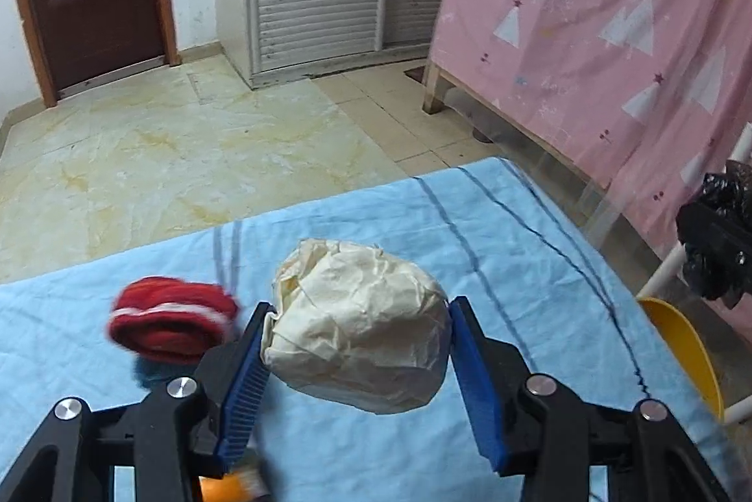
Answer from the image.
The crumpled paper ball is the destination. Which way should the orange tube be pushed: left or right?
Right.
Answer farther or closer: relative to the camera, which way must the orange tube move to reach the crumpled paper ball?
Closer.
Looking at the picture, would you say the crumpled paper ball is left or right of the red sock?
Right.
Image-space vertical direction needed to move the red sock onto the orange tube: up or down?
Down.
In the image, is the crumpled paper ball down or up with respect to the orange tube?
Up.
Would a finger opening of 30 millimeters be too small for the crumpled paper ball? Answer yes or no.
Yes.
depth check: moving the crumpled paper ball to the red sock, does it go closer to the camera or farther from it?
Farther.
